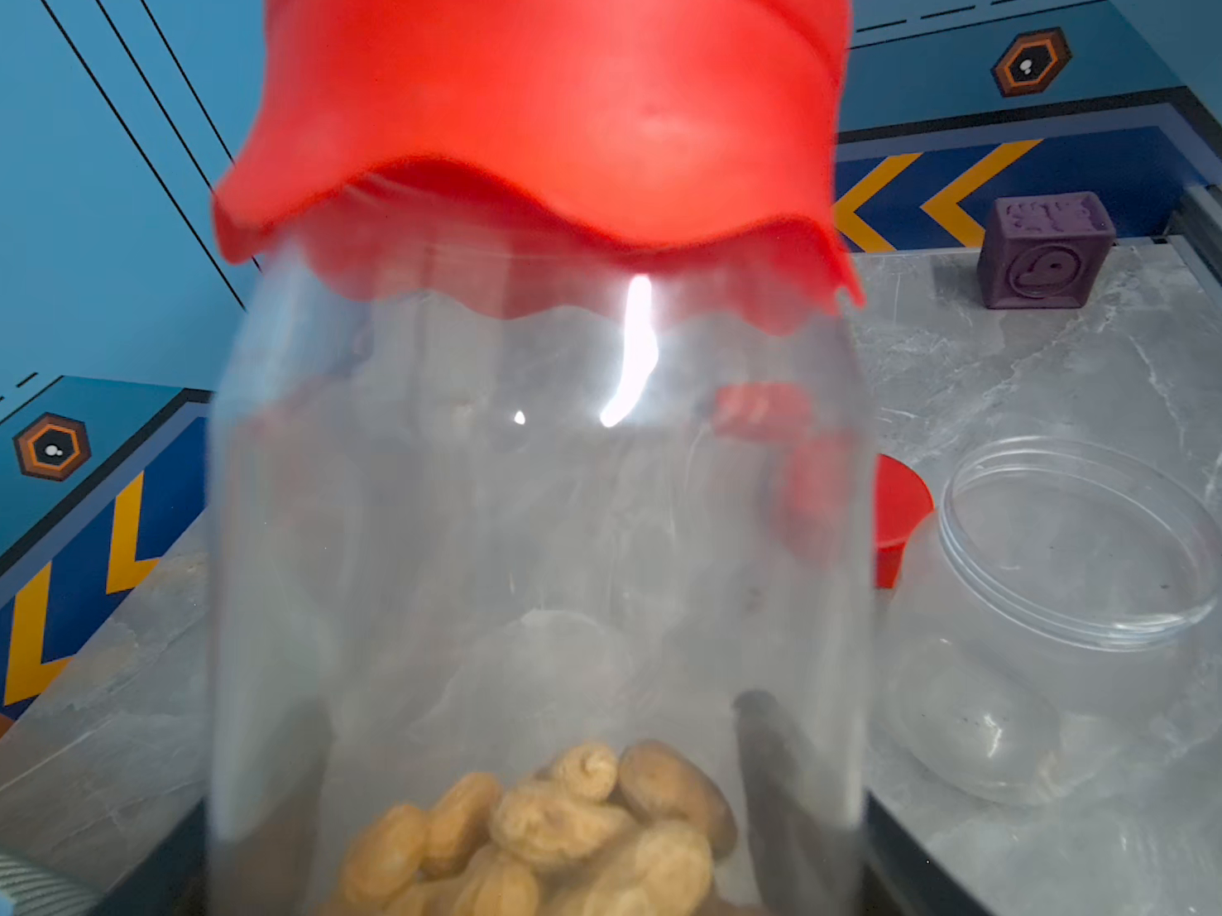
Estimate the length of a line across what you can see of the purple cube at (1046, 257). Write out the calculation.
Physical span: about 7.4 cm
Edges: (1046, 195), (1047, 307)
Span in the image = sqrt((1047 - 1046)^2 + (307 - 195)^2) = 112 px
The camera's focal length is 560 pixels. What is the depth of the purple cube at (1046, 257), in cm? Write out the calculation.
Distance = focal length * physical span / span in the image = 560 * 7.4 / 112 = 37.0 cm
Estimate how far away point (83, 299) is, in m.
0.415
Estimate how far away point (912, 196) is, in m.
0.523
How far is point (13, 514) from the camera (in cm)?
38.4
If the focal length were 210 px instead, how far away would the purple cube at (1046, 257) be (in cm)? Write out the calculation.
Distance = focal length * physical span / span in the image = 210 * 7.4 / 112 = 13.9 cm
